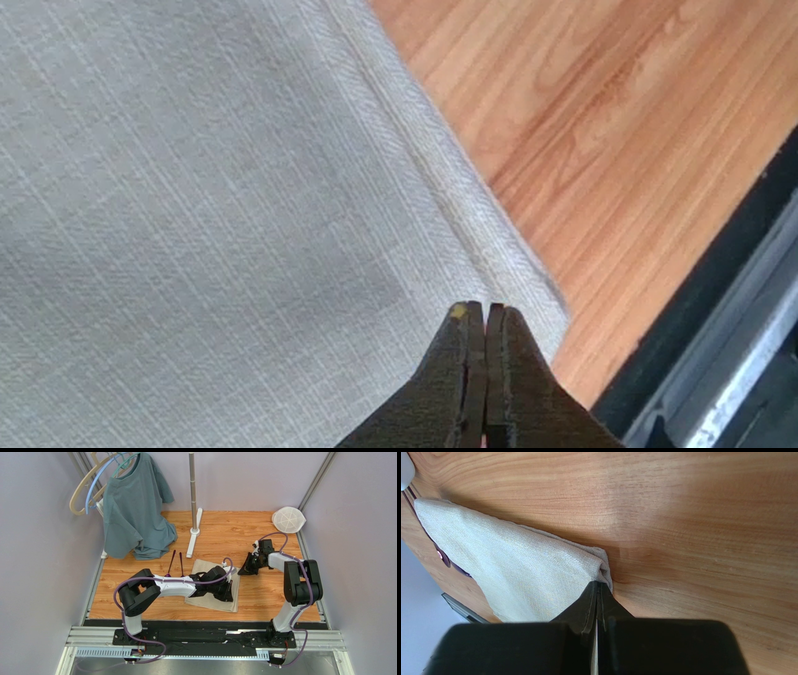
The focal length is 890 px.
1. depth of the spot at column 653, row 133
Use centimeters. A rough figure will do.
22 centimetres
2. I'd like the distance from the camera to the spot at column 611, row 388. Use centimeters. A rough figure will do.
23 centimetres
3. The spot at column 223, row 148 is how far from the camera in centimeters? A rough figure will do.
17 centimetres
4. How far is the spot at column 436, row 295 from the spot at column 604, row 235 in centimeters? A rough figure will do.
5 centimetres
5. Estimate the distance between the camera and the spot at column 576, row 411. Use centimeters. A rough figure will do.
10 centimetres
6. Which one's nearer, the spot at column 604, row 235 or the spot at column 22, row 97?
The spot at column 22, row 97
